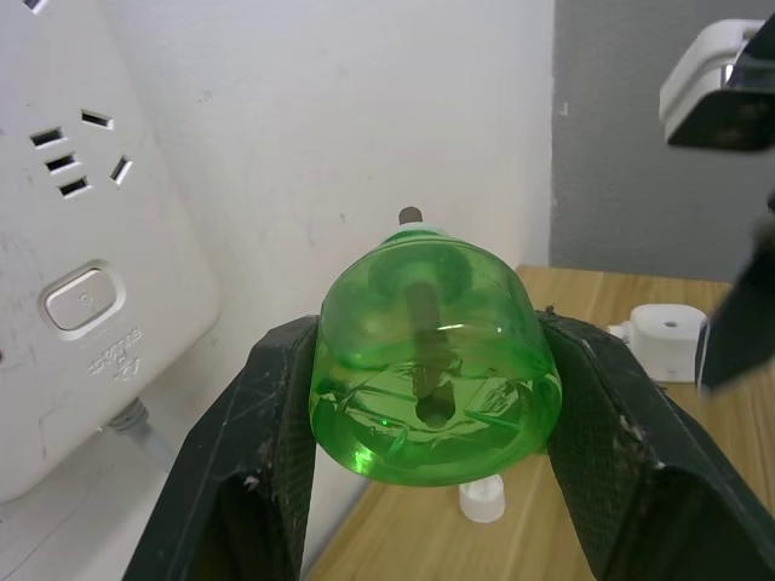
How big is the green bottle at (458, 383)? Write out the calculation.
Physical size ≈ 4.4 cm
Endpoints: (323, 305), (548, 436)
Apparent size = √((548 - 323)² + (436 - 305)²) = 260 px
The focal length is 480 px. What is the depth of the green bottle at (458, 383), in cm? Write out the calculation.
Distance = focal length · physical size / apparent size = 480 · 4.4 / 260 = 8.1 cm
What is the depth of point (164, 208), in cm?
13.8
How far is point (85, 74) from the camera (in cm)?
11.6
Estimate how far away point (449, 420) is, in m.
0.077
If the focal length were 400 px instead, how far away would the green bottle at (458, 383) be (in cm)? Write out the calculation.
Distance = focal length · physical size / apparent size = 400 · 4.4 / 260 = 6.8 cm
